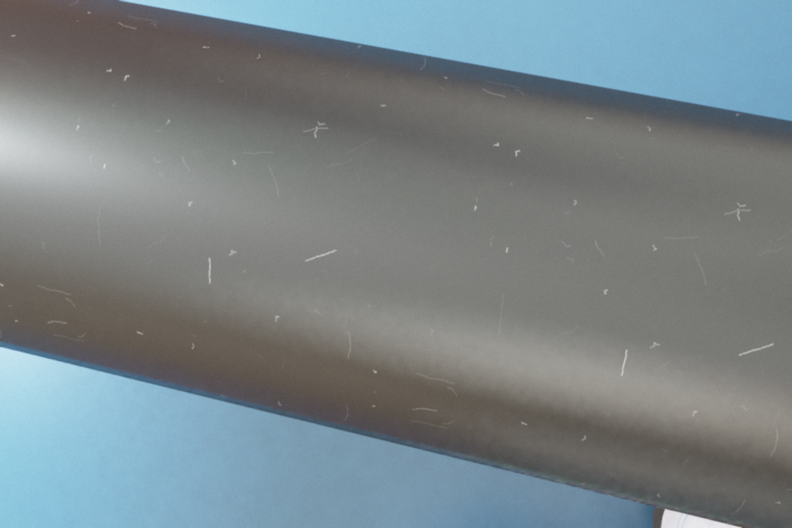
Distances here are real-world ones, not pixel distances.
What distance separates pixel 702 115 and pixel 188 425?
0.35 metres

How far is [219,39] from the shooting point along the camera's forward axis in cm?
14.2

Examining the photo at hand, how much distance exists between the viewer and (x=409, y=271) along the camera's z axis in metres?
0.12

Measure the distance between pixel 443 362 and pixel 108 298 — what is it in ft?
0.17

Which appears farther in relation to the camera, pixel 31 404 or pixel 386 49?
pixel 31 404

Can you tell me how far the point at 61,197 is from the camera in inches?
5.16

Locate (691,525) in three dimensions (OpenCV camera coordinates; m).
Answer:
(0.124, 0.110, 0.381)

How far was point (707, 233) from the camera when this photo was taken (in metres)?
0.12

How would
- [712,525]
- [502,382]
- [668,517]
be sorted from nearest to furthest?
[502,382] < [712,525] < [668,517]

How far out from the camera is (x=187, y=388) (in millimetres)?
150

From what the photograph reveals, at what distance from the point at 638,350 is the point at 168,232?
6.7cm

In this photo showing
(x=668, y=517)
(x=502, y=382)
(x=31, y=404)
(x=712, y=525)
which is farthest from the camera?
(x=31, y=404)

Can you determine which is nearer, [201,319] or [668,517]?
[201,319]

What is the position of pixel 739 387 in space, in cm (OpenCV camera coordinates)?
(4.5, 1.6, 11.9)

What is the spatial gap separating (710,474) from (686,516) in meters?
0.29

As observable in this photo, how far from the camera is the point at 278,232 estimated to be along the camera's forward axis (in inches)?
4.98

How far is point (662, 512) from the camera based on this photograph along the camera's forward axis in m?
0.42

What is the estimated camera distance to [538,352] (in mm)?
123

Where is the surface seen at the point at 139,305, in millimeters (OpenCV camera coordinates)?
(-38, 6, 134)

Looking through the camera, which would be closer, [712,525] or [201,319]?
[201,319]

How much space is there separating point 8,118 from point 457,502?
0.34m

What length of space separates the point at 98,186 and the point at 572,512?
13.93 inches

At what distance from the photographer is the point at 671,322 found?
119 millimetres
